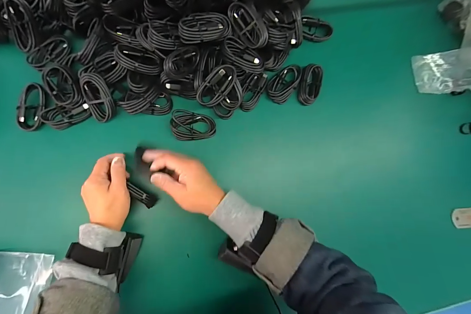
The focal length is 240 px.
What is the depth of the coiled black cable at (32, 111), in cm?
37.7
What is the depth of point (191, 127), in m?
0.40
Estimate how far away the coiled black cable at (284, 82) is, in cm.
43.6
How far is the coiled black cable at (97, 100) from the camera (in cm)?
38.1
